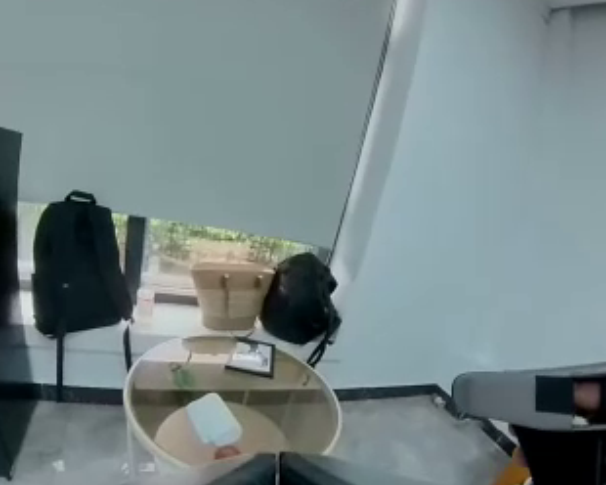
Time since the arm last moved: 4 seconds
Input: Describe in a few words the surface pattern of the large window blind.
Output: Plain and smooth, no pattern
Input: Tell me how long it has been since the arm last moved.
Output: The arm last moved 4 seconds ago.
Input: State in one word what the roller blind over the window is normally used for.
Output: Shading
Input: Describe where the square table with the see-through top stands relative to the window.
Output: The table with the see-through top is round, not square, and it stands in front of the window.
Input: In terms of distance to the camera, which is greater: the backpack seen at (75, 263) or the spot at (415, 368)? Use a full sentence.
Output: Seen from the camera, of the backpack seen at (75, 263) and the spot at (415, 368) the further one is the spot at (415, 368).
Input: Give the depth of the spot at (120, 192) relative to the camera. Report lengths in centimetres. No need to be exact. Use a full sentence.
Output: The picture puts the spot at (120, 192) at a depth of 112 cm.
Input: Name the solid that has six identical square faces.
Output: A cube
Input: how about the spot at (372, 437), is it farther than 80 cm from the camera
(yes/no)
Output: yes
